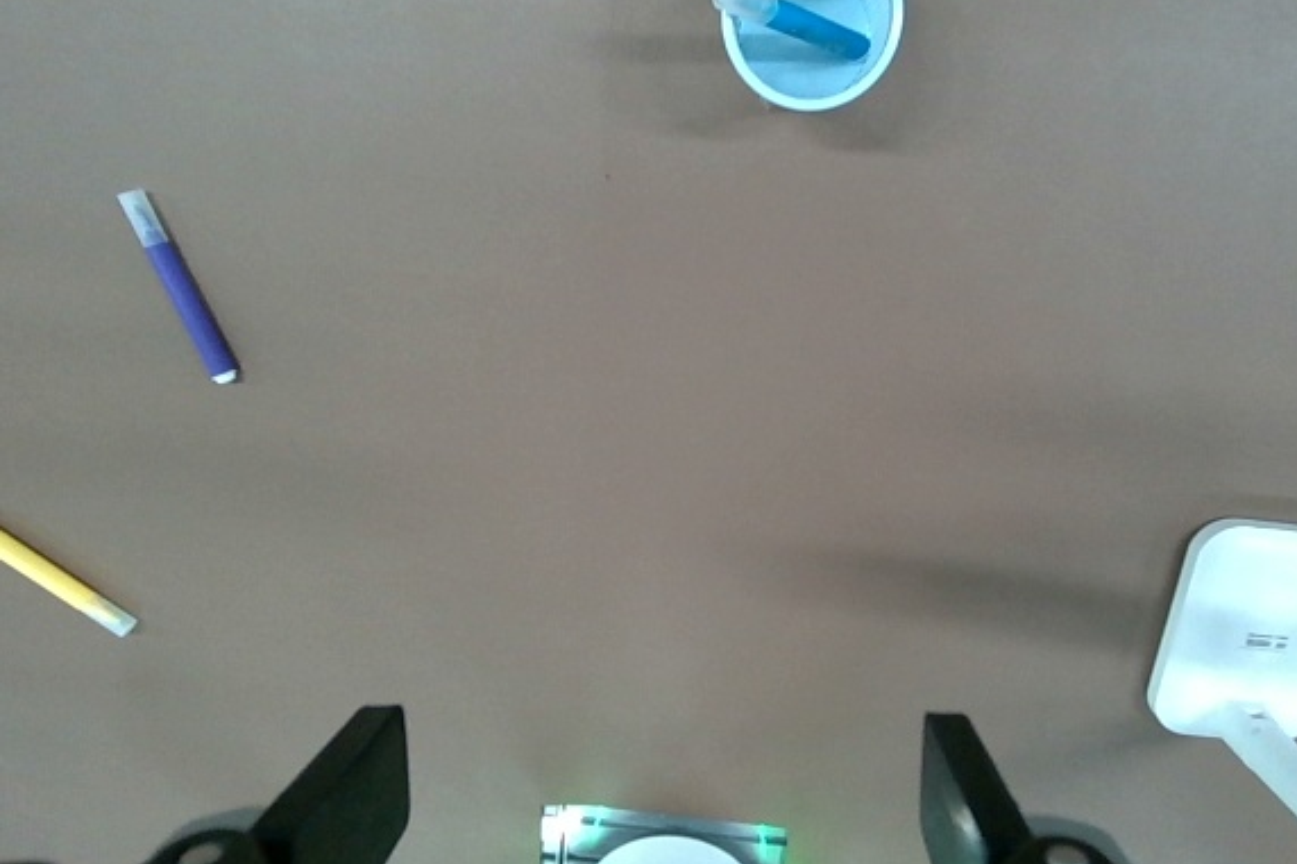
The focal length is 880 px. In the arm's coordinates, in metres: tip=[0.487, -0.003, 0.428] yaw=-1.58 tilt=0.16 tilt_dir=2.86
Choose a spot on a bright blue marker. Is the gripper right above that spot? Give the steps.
Bright blue marker: at (738, 1)
Where the gripper would land: (735, 331)
Gap right in the image ≈ 0.007 m
Gap up in the image ≈ 0.182 m
Image right, in the arm's axes = (cos(yaw), sin(yaw)) = (cos(-1.58), sin(-1.58)) = (-0.009, -1.000)
Image up, in the arm's axes = (-sin(yaw), cos(yaw)) = (1.000, -0.009)
Move = gap right × image right + gap up × image up = 0.007 × (-0.009, -1.000) + 0.182 × (1.000, -0.009) = (0.182, -0.009) m
New position = tip + move = (0.487, -0.003) + (0.182, -0.009) = (0.669, -0.012) m
Distance to move = √(0.182² + (-0.009)²) = 0.182 m
Lined up (within 0.02 m)? 0.182 ≥ 0.02, so no
